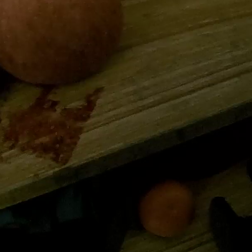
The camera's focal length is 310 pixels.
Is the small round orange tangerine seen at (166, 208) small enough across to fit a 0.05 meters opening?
Yes.
